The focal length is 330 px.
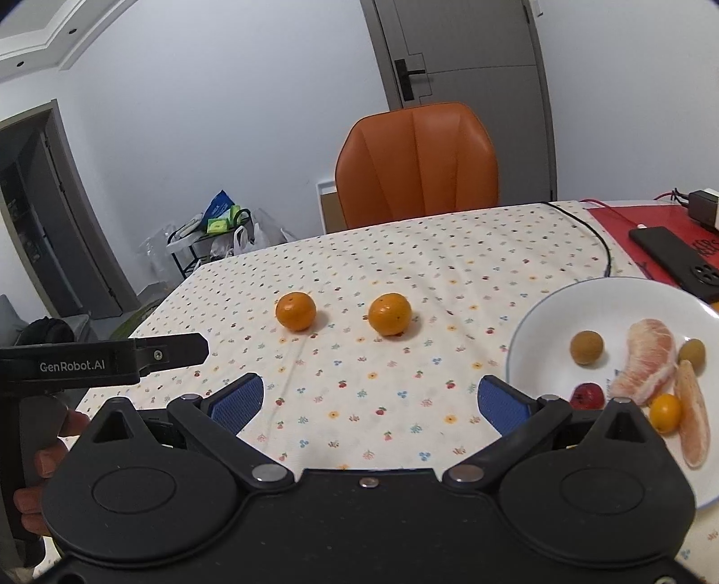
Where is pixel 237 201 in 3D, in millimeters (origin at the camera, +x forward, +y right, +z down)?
(2029, -872, -624)

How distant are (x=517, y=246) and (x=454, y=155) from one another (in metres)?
0.61

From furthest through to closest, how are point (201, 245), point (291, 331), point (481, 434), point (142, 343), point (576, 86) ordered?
point (201, 245), point (576, 86), point (291, 331), point (481, 434), point (142, 343)

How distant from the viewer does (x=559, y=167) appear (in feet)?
5.14

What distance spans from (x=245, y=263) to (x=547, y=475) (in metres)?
0.59

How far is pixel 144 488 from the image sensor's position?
0.04 m

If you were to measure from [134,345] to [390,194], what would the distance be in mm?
944

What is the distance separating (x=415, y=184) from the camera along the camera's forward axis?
984mm

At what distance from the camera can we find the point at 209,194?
2.02 m

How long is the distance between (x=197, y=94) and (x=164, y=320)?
190.3 cm

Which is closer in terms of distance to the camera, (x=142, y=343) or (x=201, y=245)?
(x=142, y=343)

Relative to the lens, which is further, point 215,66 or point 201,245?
point 201,245

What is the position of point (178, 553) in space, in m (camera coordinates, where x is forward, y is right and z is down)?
(0.032, -0.028, 0.038)

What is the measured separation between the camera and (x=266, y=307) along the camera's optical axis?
416mm

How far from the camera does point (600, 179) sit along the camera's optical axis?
44.16 inches

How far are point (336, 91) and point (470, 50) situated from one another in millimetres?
768

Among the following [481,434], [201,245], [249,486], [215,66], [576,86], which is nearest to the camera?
[249,486]

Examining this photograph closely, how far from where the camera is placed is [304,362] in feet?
1.02

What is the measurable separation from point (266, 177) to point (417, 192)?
128.7 cm

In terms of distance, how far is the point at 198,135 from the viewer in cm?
178.7

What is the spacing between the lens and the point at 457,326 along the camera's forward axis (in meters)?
0.29

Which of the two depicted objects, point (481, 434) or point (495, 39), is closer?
point (481, 434)

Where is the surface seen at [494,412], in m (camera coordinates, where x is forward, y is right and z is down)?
(0.114, 0.047, 0.043)
